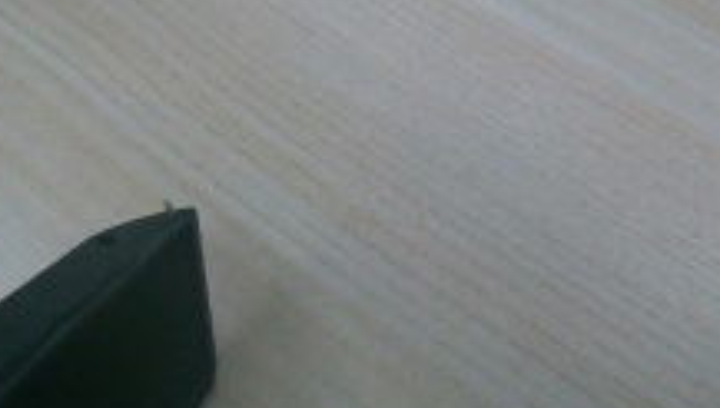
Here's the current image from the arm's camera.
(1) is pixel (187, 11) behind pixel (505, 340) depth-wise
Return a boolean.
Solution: true
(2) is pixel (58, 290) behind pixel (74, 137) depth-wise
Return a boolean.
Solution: false
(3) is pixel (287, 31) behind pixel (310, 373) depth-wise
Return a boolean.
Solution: true
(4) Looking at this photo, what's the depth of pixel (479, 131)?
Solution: Depth: 11.3 cm.
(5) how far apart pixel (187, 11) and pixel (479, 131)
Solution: Just about 5.6 cm.
